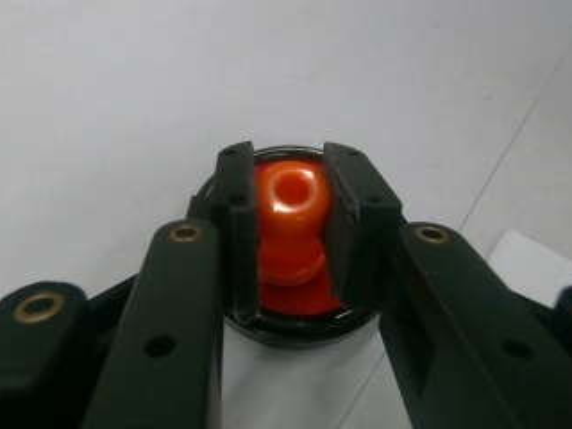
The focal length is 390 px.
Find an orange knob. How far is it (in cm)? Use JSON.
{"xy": [290, 183], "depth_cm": 9.9}
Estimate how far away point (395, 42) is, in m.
0.194
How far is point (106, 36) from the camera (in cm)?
18.9
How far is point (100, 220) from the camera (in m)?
0.135
